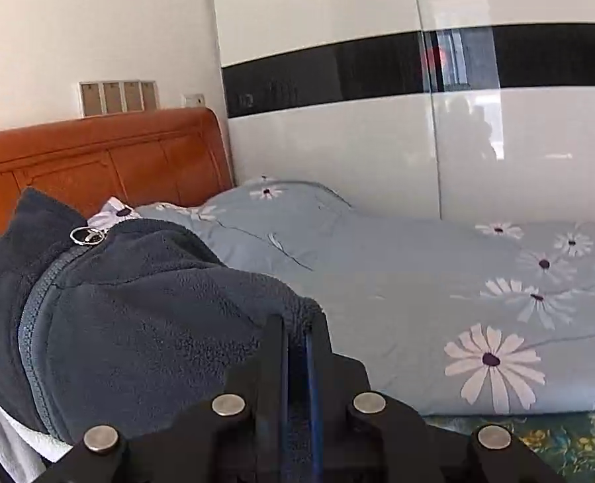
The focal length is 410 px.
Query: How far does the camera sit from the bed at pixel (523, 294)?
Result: 84.9 cm
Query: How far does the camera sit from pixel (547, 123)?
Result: 149.0 cm
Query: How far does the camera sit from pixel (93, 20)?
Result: 130.7 cm
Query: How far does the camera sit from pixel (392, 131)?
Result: 179.3 cm
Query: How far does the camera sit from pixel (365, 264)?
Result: 124.0 cm
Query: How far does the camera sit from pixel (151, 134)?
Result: 148.8 cm
